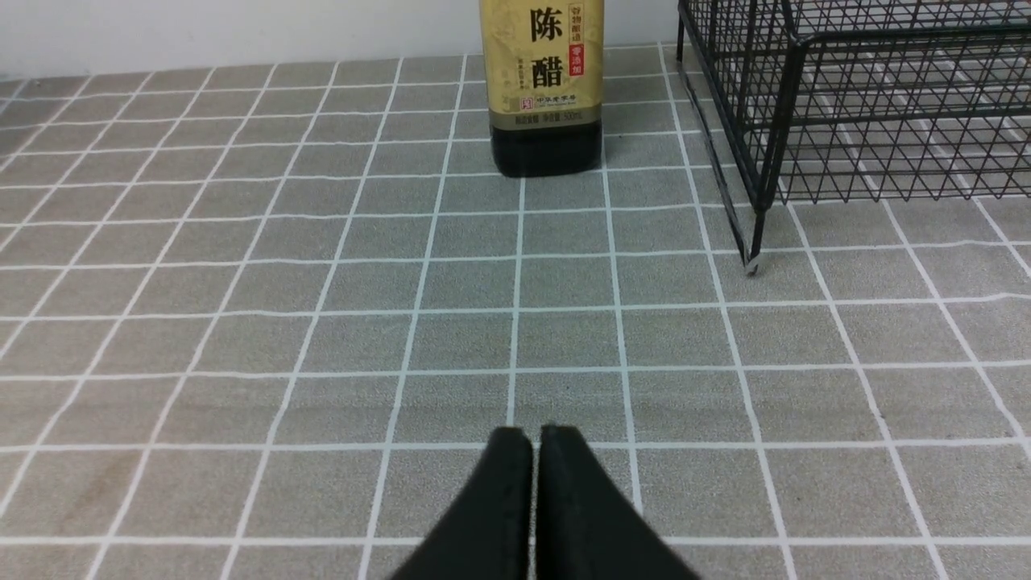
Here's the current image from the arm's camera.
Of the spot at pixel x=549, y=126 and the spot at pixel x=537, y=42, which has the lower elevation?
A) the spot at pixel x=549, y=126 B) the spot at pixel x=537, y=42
A

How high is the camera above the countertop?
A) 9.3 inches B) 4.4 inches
A

